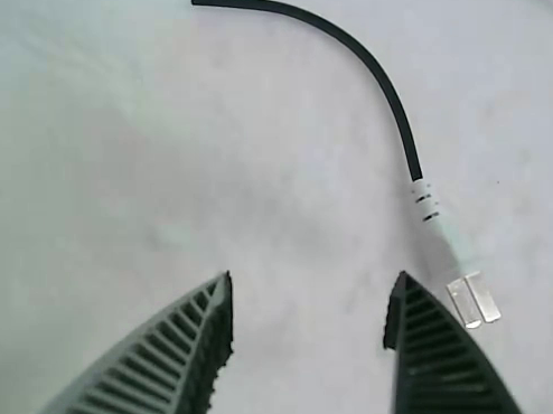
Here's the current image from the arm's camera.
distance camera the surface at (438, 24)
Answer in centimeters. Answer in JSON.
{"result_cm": 20.1}

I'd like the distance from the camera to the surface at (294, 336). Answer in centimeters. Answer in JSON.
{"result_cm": 18.0}

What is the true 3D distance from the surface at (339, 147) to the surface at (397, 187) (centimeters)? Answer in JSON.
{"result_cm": 2.6}

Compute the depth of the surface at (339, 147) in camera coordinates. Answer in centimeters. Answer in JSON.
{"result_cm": 19.1}

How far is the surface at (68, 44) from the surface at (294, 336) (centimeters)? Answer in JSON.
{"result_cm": 14.2}

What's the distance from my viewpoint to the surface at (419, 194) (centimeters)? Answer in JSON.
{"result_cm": 18.0}

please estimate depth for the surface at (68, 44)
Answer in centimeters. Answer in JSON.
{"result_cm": 19.6}

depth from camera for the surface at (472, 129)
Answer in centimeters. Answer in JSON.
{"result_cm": 19.4}

